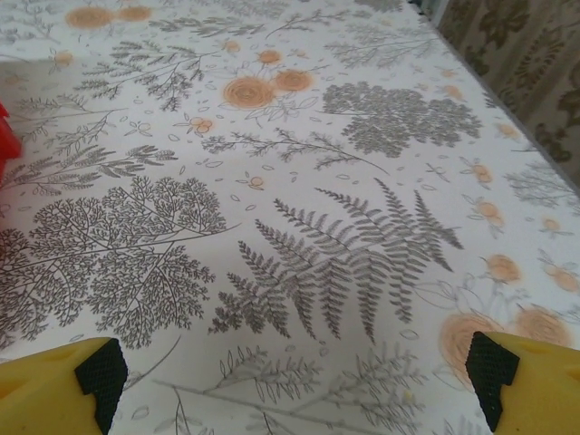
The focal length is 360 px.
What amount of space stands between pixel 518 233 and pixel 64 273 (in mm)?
273

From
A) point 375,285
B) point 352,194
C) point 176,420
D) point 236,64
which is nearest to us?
point 176,420

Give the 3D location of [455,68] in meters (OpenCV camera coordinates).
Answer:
(0.156, -0.143, 0.337)

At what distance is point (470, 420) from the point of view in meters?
0.164

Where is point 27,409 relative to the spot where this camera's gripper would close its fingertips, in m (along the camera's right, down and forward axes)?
(-0.047, -0.002, -0.033)

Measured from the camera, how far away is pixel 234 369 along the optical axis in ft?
0.548

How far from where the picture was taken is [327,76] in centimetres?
30.8

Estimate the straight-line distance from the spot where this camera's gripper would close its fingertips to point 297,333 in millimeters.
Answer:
89

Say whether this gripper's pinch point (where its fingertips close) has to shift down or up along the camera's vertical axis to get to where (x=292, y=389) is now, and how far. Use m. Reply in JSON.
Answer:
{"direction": "down", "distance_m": 0.045}

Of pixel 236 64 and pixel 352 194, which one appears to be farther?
pixel 236 64

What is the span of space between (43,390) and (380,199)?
204 mm

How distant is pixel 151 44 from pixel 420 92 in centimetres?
24.1

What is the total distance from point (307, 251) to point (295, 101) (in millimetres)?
137

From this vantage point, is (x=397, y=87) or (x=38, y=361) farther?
(x=397, y=87)

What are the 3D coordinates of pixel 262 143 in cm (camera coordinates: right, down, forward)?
(-2.2, -5.3, 25.4)

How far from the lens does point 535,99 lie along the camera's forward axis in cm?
35.2

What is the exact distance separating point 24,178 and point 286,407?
206mm

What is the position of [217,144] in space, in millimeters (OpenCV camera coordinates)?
(-53, -51, 249)

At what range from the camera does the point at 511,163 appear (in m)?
0.267

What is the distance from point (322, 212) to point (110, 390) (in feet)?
0.520

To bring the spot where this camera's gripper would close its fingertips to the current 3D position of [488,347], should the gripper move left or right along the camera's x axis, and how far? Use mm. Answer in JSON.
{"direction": "right", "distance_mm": 47}

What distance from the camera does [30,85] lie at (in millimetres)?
267

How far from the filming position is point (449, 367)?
0.177m

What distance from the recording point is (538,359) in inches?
2.86

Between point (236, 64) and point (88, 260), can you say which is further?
point (236, 64)

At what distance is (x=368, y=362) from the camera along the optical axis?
0.175m

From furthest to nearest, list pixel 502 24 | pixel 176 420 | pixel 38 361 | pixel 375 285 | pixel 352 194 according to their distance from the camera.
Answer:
pixel 502 24, pixel 352 194, pixel 375 285, pixel 176 420, pixel 38 361
